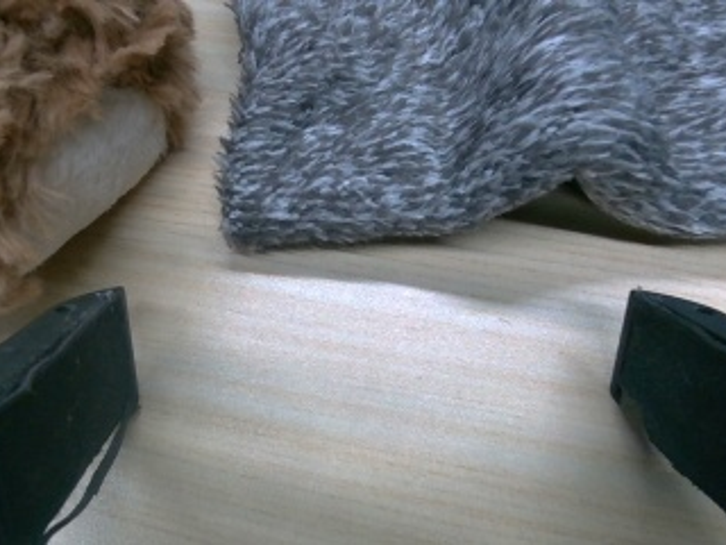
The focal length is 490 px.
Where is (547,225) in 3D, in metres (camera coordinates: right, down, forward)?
(0.044, -0.011, 0.120)

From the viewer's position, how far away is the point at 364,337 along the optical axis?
0.344 feet

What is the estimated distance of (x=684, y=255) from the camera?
11.9 centimetres

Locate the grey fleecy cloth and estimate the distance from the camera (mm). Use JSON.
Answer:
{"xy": [529, 112], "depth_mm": 92}

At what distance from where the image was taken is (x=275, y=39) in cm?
11.0

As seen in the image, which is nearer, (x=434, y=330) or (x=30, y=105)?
(x=30, y=105)

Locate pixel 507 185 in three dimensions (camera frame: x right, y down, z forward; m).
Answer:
(0.027, -0.016, 0.095)

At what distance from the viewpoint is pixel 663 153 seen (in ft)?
0.324

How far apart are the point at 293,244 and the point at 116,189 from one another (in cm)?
4.0

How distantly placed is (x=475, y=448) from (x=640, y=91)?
0.073 m

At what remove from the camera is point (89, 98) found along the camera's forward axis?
84 millimetres

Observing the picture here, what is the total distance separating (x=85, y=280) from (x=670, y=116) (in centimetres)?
13.9

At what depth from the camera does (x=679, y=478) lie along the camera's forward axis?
0.093 metres

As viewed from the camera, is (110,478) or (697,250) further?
(697,250)

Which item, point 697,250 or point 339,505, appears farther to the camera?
point 697,250

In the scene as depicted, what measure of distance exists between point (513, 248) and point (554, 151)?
0.105 ft

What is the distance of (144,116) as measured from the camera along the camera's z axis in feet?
0.333

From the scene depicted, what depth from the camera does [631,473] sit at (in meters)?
0.096
